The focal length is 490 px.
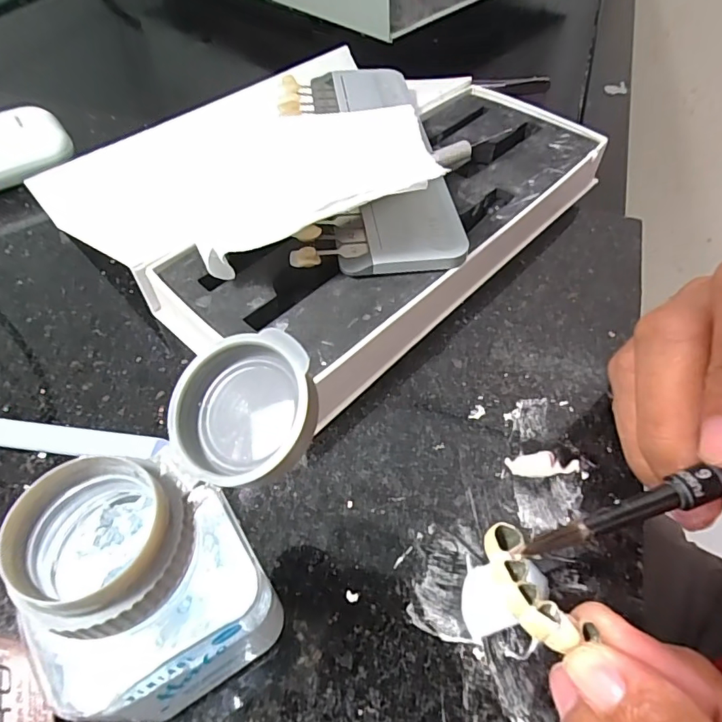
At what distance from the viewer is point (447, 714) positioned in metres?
0.121

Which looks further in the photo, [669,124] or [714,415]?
[669,124]

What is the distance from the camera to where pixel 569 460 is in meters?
0.162

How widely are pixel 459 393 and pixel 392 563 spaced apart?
6.6 cm

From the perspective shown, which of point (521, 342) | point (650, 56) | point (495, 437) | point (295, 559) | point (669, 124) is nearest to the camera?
point (295, 559)

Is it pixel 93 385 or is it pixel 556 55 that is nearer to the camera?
pixel 93 385

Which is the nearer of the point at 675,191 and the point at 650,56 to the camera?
the point at 650,56

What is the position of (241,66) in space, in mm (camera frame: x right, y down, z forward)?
(-113, -279, 459)

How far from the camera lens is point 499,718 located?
0.120 metres

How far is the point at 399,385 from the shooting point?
180 millimetres

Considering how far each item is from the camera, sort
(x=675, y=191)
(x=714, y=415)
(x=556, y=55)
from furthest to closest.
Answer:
1. (x=675, y=191)
2. (x=556, y=55)
3. (x=714, y=415)

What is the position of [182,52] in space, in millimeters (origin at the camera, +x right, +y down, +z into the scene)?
(-186, -322, 507)

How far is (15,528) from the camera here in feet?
0.262

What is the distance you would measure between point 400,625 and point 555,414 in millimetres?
89

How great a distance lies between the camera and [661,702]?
0.298ft

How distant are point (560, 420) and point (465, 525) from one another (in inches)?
2.11

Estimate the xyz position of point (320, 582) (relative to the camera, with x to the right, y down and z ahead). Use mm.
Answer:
(-12, 63, 139)

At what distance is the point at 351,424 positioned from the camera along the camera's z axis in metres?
0.170

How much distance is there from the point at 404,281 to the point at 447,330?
3.0cm

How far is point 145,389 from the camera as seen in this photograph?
17.8cm

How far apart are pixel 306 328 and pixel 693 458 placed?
117 mm

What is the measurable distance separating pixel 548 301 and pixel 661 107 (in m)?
0.827

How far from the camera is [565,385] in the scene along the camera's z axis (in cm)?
18.1
